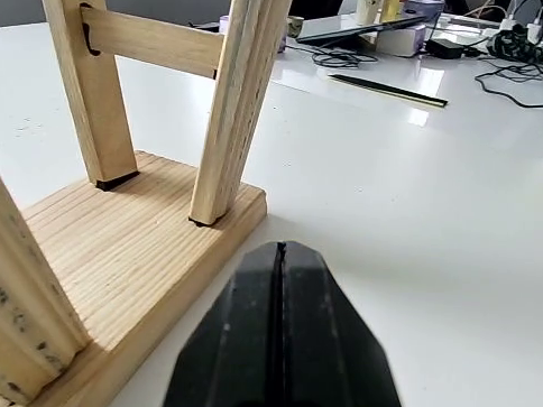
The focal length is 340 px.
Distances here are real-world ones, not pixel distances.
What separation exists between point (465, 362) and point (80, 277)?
0.733 ft

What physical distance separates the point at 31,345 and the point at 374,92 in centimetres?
60.6

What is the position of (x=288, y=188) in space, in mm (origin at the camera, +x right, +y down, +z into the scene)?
(17, -14, 331)

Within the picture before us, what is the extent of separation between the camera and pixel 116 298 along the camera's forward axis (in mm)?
181

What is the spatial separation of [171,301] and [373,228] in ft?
0.581

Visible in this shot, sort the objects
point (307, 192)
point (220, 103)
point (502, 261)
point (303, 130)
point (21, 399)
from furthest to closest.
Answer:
point (303, 130)
point (307, 192)
point (502, 261)
point (220, 103)
point (21, 399)

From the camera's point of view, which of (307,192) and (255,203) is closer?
(255,203)

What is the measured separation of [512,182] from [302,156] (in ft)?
0.778

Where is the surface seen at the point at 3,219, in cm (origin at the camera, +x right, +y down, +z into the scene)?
(-8.3, 0.5, 11.1)

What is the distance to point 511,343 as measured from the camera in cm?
19.7

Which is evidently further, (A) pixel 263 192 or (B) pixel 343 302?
(A) pixel 263 192

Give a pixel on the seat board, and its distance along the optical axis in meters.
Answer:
[99, 244], 0.214 meters

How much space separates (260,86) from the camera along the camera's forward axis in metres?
0.198

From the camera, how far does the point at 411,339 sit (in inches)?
7.74

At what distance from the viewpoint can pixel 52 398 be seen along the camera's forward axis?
0.453 ft

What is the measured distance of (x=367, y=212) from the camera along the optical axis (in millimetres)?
307

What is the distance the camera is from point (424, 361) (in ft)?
0.606

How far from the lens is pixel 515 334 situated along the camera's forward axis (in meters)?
0.203
